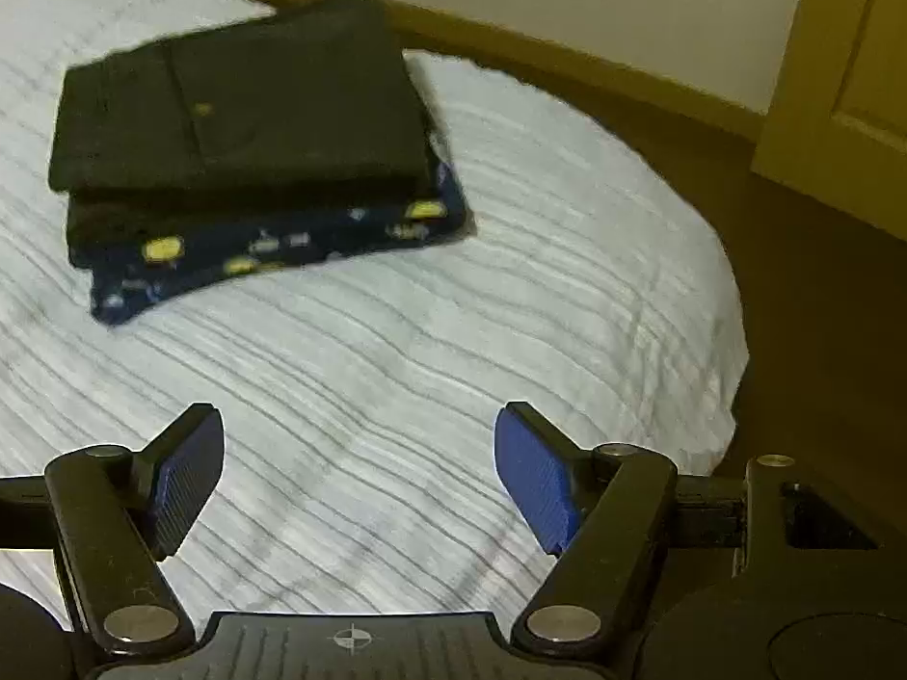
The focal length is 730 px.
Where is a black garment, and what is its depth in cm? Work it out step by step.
Location: (239, 108)
Edges: (57, 122), (414, 90)
Span in pixels = √((414 - 57)² + (122 - 90)²) = 358 px
Actual span ≈ 30.1 cm
Distance from the camera = focal length × actual span / span in pixels = 730 × 30.1 / 358 = 61.4 cm
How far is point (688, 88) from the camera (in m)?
1.477
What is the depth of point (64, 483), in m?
0.083
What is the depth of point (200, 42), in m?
0.622
